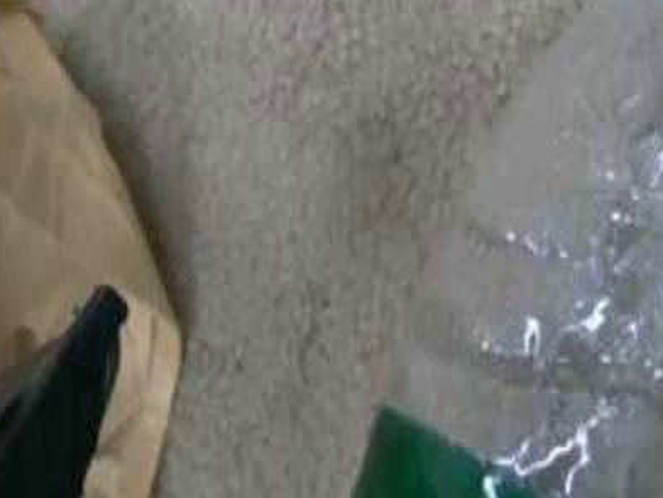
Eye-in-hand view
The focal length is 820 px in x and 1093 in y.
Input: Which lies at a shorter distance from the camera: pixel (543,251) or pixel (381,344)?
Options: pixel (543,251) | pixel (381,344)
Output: pixel (543,251)
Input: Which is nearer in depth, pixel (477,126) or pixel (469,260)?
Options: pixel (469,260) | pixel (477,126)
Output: pixel (469,260)
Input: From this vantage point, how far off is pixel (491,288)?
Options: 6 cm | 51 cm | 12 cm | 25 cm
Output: 12 cm
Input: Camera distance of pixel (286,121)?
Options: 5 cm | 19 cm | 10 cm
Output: 19 cm
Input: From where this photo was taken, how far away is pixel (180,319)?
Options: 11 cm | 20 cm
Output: 20 cm
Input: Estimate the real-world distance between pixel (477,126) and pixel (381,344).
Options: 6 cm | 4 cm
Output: 4 cm
